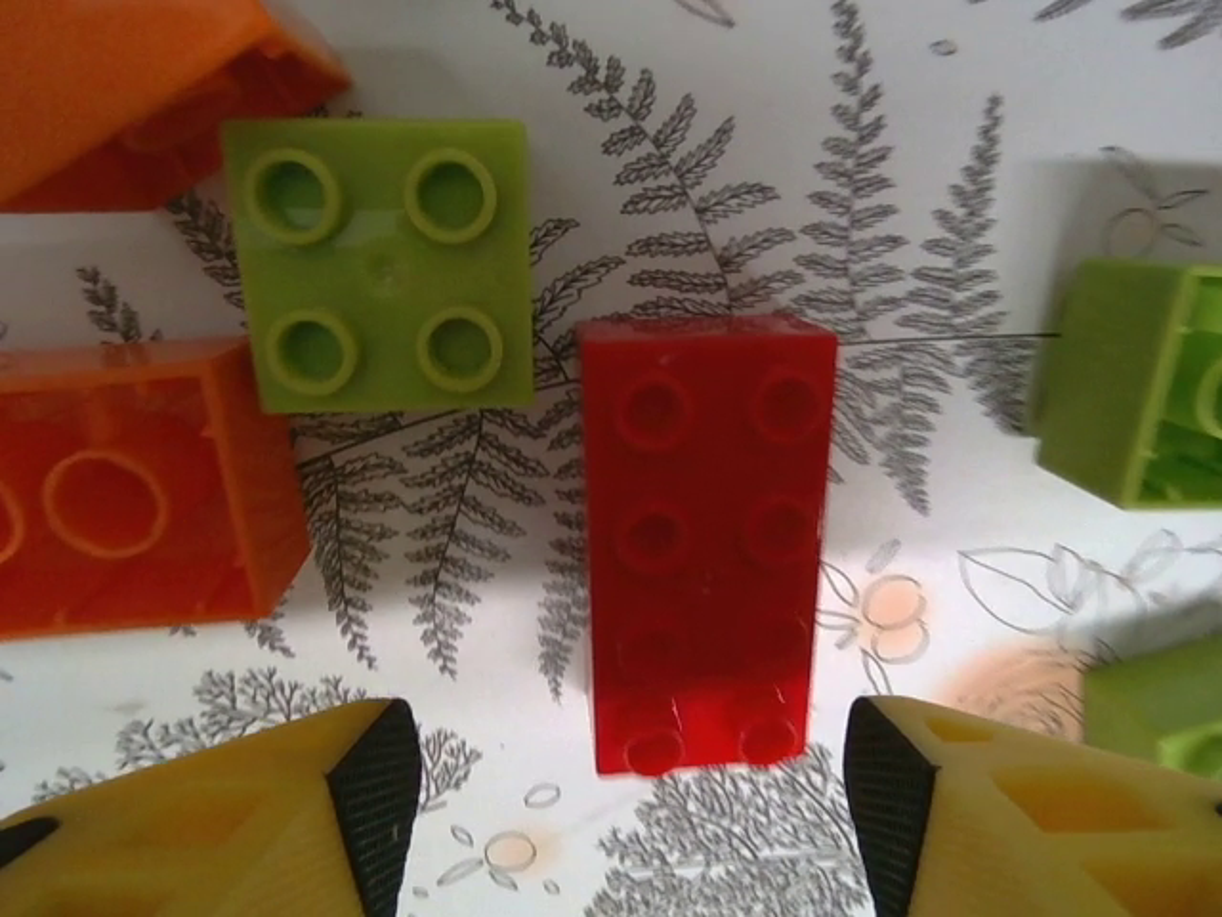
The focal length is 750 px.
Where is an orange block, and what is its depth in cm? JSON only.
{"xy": [132, 488], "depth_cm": 8.7}
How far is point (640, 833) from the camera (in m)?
0.136
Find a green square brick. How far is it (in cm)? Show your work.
Location: (384, 258)
Edge pixels: (240, 269), (530, 261)
Span in the image = √((530 − 240)² + (269 − 261)²) = 290 px
True span ≈ 3.1 cm
Distance from the camera = focal length × true span ÷ span in the image = 750 × 3.1 ÷ 290 = 8.0 cm
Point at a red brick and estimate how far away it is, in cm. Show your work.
Location: (707, 535)
Edge pixels: (586, 550), (819, 541)
Span in the image = √((819 − 586)² + (550 − 541)²) = 233 px
True span ≈ 3.0 cm
Distance from the camera = focal length × true span ÷ span in the image = 750 × 3.0 ÷ 233 = 9.7 cm
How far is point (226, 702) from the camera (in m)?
0.118
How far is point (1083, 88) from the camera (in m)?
0.102
